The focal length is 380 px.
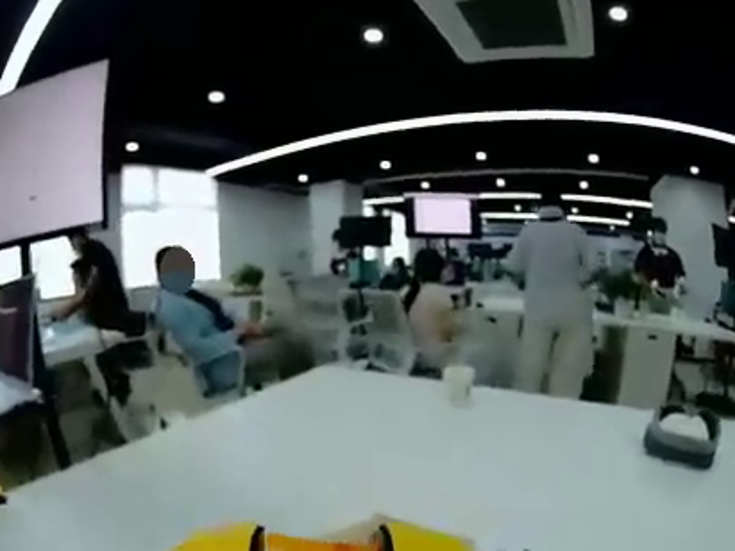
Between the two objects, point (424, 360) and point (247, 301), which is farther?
point (247, 301)

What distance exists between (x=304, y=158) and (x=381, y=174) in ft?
4.13

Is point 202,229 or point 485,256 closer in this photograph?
point 202,229

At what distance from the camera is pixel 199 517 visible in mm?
379

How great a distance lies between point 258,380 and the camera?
75.29 inches

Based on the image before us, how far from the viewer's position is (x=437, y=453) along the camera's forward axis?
22.95 inches

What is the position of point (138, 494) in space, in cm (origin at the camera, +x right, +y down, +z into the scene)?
(-33.1, 30.7, 40.6)

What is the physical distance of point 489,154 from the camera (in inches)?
212.45

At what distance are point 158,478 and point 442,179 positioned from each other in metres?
6.15

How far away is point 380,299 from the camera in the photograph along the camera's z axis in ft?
7.59

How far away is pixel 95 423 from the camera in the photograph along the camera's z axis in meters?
1.91

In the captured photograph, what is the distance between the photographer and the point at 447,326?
7.672ft

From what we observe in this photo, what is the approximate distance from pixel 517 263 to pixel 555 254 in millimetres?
251

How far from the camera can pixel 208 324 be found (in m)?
1.74

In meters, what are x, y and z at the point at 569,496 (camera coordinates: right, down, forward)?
(0.308, 0.299, 0.426)

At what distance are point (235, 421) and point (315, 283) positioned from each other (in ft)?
6.36

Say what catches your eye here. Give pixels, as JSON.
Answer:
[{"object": "large wall screen", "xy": [13, 167]}]
